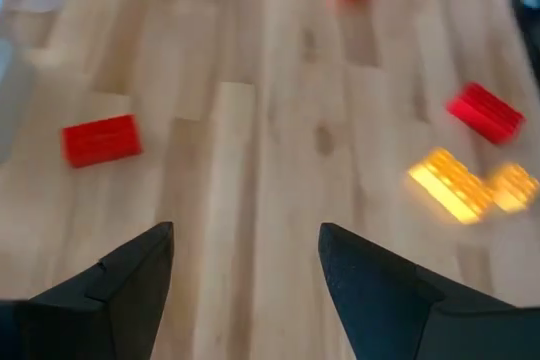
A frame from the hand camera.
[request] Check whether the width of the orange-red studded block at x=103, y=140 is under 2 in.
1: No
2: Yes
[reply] 2
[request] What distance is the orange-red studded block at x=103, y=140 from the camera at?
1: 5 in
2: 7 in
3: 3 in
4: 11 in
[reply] 4
